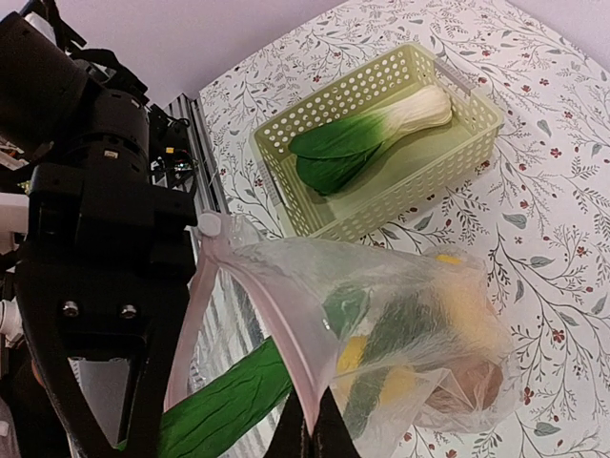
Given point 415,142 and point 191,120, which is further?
point 191,120

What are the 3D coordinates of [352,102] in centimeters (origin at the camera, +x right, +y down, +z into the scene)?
(7.1, -19.3, 47.7)

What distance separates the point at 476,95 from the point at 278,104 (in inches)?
14.63

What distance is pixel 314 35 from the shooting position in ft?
2.13

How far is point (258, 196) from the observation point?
20.39 inches

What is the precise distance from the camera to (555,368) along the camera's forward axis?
262mm

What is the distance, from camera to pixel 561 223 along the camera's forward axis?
31.6cm

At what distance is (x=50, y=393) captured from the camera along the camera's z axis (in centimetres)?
7.2

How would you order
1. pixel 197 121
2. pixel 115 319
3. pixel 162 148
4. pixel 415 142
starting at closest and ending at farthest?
pixel 115 319
pixel 415 142
pixel 162 148
pixel 197 121

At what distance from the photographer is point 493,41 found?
0.46 metres

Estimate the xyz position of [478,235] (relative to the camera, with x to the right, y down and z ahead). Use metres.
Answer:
(0.210, 0.010, 0.358)

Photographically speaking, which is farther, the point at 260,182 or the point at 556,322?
the point at 260,182

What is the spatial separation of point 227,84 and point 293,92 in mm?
208

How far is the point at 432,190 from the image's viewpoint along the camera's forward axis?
0.38 meters

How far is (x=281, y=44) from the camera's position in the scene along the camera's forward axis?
687mm

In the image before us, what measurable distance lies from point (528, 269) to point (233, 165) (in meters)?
0.49

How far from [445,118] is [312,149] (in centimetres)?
19.3

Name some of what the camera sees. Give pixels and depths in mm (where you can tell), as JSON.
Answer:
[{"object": "pale green basket", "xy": [477, 104], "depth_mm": 346}, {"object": "pinkish zipper", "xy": [270, 321]}, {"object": "bok choy", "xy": [372, 134], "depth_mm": 408}, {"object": "cucumber", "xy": [224, 405], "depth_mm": 118}, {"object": "zip-top bag", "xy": [419, 286]}]
